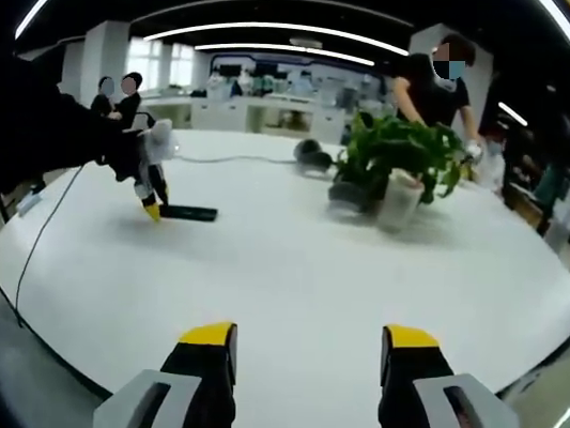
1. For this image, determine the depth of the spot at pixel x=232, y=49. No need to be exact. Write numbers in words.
three hundred seventy-eight centimetres
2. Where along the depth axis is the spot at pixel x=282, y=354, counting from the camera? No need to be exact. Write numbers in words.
twenty-four centimetres
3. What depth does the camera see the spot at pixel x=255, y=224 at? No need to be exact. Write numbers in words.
forty-seven centimetres
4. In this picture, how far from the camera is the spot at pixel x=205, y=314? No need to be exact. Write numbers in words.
twenty-eight centimetres
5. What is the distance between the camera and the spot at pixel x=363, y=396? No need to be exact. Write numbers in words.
nineteen centimetres
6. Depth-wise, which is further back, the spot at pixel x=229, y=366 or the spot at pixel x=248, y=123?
the spot at pixel x=248, y=123
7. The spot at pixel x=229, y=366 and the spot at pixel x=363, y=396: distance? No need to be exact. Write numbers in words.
twenty-two centimetres
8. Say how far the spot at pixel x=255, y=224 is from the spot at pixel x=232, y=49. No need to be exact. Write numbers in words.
four hundred ninety-three centimetres
